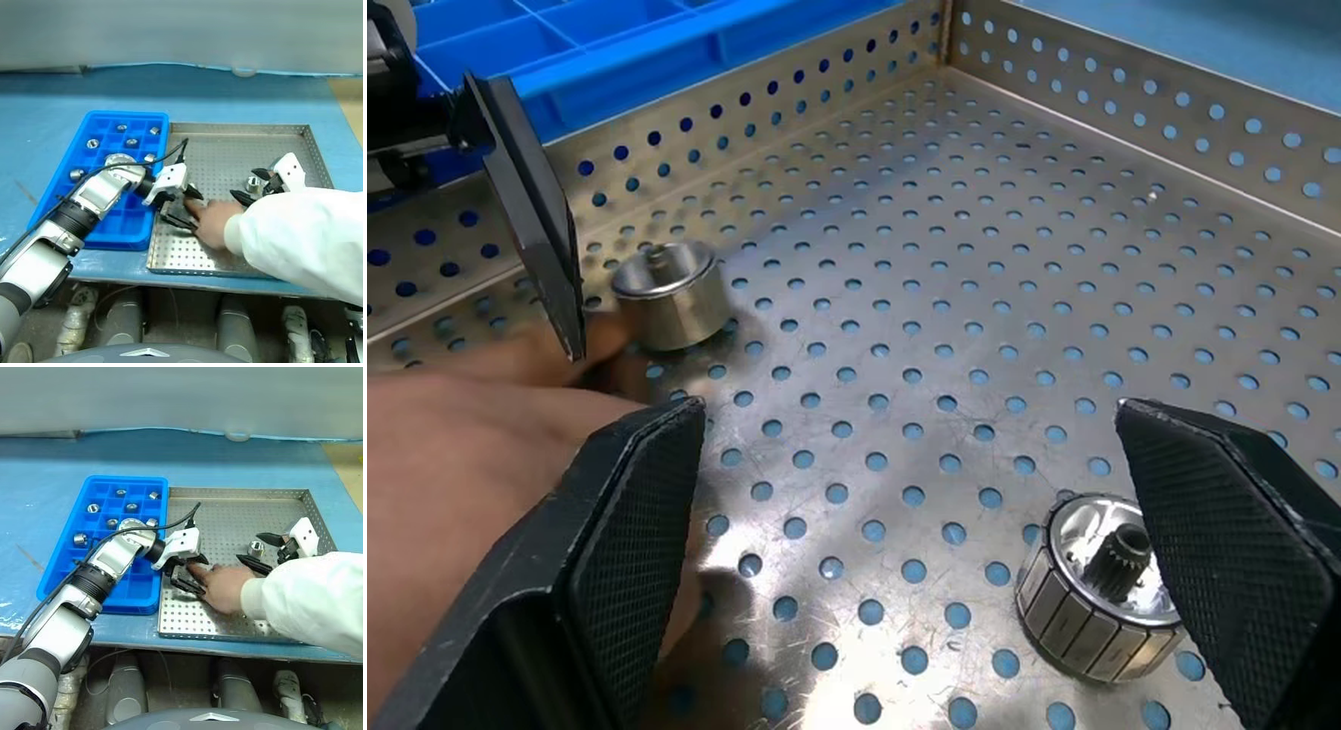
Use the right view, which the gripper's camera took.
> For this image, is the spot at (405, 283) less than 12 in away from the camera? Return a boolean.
true
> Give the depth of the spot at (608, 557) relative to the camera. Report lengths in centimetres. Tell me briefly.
Along the camera's viewing axis, the spot at (608, 557) is 6.5 cm out.
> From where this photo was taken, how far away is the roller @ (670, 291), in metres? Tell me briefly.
The distance from the camera to the roller @ (670, 291) is 0.186 m.
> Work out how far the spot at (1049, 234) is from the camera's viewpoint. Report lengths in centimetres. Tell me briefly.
Seen from the camera, the spot at (1049, 234) lies at a depth of 24.1 cm.
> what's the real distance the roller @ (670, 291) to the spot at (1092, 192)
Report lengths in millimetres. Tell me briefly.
The roller @ (670, 291) and the spot at (1092, 192) sit about 181 mm from each other.
